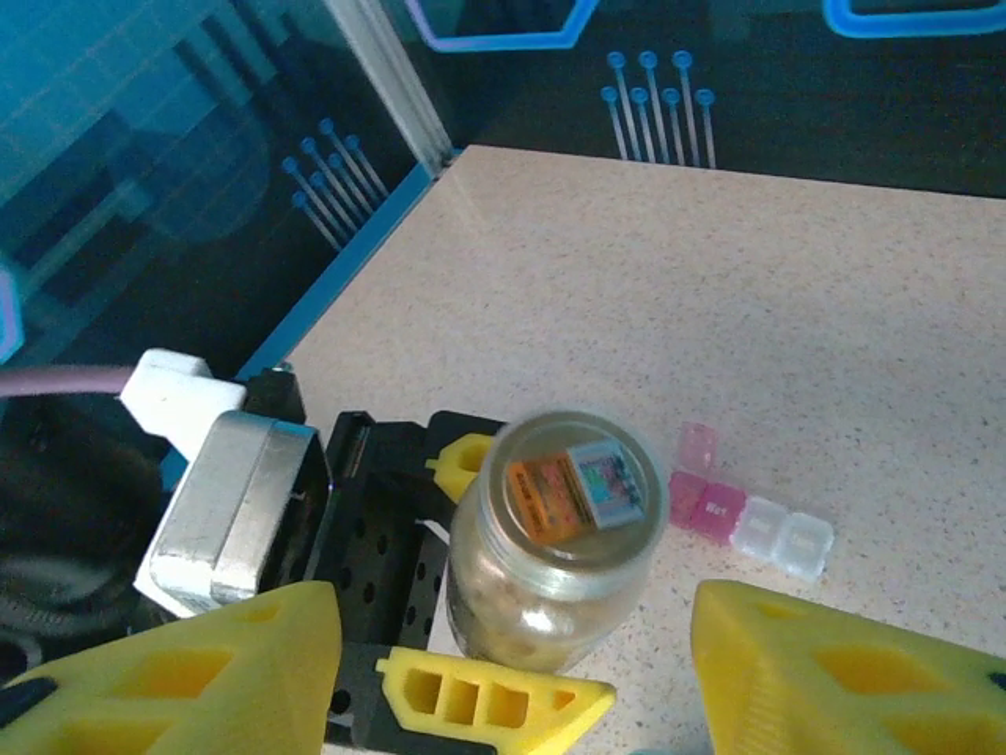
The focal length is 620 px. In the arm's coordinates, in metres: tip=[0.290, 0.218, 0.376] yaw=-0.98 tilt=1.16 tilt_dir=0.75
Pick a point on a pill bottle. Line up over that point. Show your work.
Pill bottle: pixel (554, 543)
Going straight down, the gripper lands: below the picture
Error right in the picture ≈ 0.001 m
Error up in the picture ≈ 0.020 m
Picture right, in the arm's axes = (cos(yaw), sin(yaw)) = (cos(-0.98), sin(-0.98)) = (0.557, -0.830)
Picture up, in the arm's axes = (-sin(yaw), cos(yaw)) = (0.830, 0.557)
Move = error right × picture right + error up × picture up = 0.001 × (0.557, -0.830) + 0.020 × (0.830, 0.557) = (0.017, 0.010) m
Target = tip + move = (0.290, 0.218) + (0.017, 0.010) = (0.307, 0.228) m
Distance to move = √(0.017² + 0.010²) = 0.01972 m
Lined up before the move (within 0.02 m)? 0.01972 < 0.02, so yes
